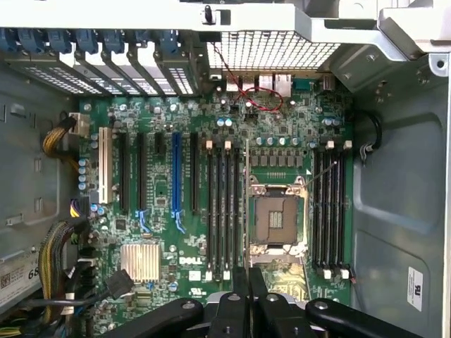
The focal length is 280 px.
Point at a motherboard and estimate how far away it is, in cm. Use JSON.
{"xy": [206, 186], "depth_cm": 32.7}
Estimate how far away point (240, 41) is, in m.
0.203
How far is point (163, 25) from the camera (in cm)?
17.2
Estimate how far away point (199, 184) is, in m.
0.326
